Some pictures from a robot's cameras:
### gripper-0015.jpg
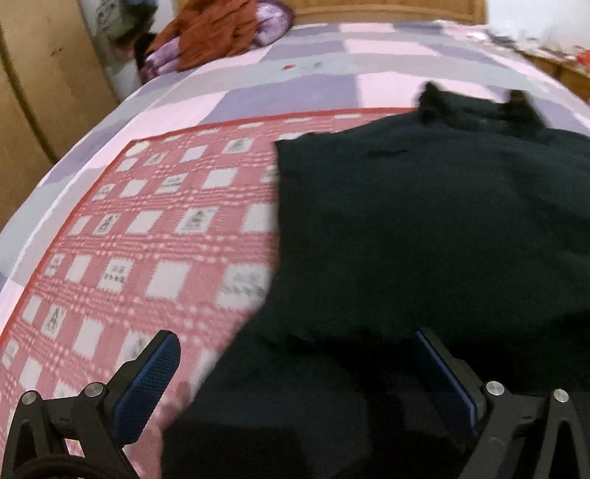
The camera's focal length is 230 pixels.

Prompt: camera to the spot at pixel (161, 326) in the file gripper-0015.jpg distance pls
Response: 0.143 metres.

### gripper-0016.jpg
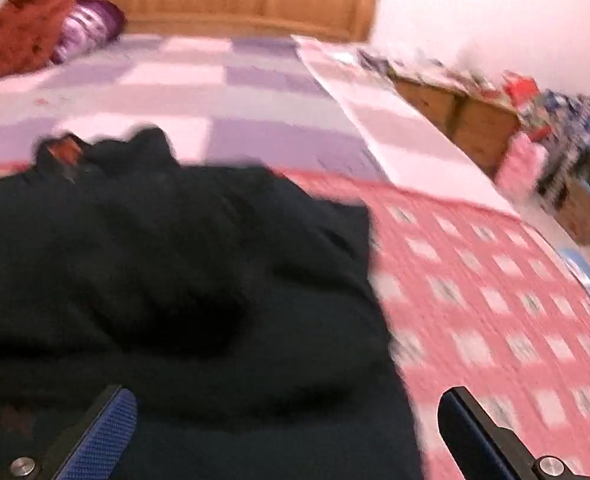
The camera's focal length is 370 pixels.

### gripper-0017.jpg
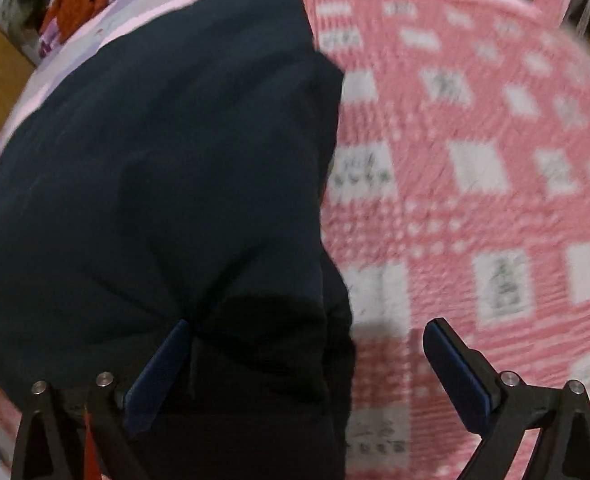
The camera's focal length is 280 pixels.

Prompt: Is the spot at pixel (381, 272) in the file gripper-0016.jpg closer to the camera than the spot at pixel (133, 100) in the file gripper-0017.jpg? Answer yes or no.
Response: No.

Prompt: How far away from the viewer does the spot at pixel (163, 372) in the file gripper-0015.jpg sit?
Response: 0.078 metres.

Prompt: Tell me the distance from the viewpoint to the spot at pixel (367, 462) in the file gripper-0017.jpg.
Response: 0.115 metres.

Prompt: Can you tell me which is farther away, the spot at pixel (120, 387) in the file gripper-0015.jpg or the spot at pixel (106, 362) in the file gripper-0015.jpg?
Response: The spot at pixel (106, 362) in the file gripper-0015.jpg.

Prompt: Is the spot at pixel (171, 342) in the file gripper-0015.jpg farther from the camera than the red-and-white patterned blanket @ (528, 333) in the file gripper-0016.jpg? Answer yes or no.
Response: No.

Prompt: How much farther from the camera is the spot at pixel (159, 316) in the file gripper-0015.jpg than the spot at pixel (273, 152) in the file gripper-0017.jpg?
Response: 0.020 metres.

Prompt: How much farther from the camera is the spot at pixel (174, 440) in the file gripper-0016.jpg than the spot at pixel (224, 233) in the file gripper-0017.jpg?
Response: 0.061 metres.

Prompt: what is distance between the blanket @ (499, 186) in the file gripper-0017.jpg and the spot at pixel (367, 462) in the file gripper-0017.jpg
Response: 0.195 metres.

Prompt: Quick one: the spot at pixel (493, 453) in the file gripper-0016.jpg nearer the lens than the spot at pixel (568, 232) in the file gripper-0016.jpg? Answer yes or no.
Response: Yes.

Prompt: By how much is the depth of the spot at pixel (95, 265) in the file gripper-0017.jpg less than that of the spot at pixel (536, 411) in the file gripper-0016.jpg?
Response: 0.149 metres.

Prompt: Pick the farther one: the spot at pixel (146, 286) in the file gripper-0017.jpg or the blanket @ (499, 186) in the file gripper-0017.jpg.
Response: The blanket @ (499, 186) in the file gripper-0017.jpg.

